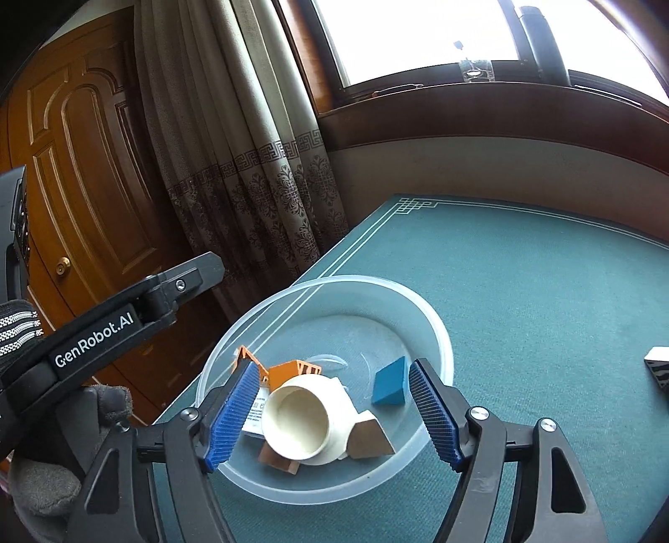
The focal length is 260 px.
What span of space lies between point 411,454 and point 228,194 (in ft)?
2.855

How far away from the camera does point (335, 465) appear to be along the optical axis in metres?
0.158

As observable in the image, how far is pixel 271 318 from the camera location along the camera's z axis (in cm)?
28.8

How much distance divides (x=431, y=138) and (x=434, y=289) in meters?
0.378

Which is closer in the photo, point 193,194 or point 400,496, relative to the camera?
point 400,496

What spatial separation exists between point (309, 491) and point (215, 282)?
5.27 inches

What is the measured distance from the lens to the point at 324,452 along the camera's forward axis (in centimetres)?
13.5

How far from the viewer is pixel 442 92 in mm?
357

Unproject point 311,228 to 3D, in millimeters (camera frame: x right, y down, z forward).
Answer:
(-70, -183, 710)

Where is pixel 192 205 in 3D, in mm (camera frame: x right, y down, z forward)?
(-489, -301, 748)

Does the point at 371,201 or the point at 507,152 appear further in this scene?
the point at 371,201

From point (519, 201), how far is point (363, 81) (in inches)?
19.33

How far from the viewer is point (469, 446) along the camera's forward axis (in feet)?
0.201

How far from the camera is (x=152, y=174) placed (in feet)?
2.520

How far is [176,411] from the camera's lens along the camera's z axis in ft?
0.765

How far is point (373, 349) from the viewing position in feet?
0.771

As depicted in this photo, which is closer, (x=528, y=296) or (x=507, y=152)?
(x=528, y=296)

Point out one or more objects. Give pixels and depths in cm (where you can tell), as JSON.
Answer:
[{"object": "wooden door", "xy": [84, 167]}, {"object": "orange block", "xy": [293, 372]}, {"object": "brown wedge", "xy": [370, 439], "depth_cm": 14.5}, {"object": "blue block", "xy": [391, 386], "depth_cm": 18.0}, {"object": "cream pipe fitting", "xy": [305, 422], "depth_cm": 14.7}, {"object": "black-and-white striped block", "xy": [659, 368]}]
